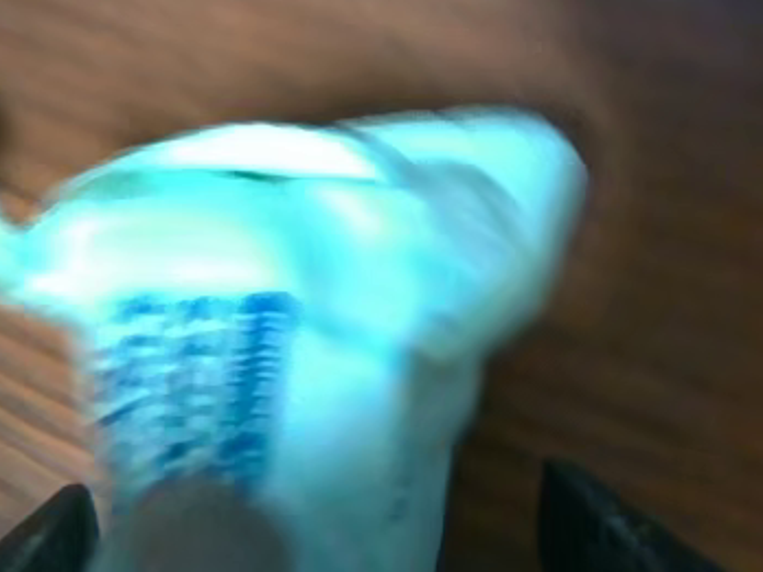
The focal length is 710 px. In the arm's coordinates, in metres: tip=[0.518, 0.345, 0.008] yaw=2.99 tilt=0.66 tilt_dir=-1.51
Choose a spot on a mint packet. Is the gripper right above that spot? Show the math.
Mint packet: at (305, 301)
Spot straight below the gripper: (297, 536)
Error right in the picture ≈ 0.006 m
Error up in the picture ≈ 0.027 m
Picture right, in the arm's axes = (cos(yaw), sin(yaw)) = (cos(2.99), sin(2.99)) = (-0.989, 0.151)
Picture up, in the arm's axes = (-sin(yaw), cos(yaw)) = (-0.151, -0.989)
Move = error right · picture right + error up · picture up = 0.006 · (-0.989, 0.151) + 0.027 · (-0.151, -0.989) = (-0.010, -0.026) m
Target = tip + move = (0.518, 0.345) + (-0.010, -0.026) = (0.508, 0.319) m
Length of the move = √((-0.010)² + (-0.026)²) = 0.028 m
Lined up (within 0.02 m)? 0.028 ≥ 0.02, so no
